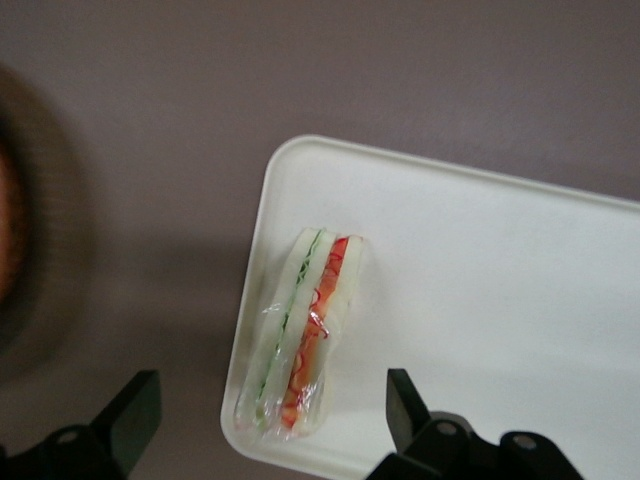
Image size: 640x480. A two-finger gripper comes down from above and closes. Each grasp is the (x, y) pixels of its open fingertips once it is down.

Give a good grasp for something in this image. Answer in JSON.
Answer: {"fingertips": [[235, 343], [349, 366]]}

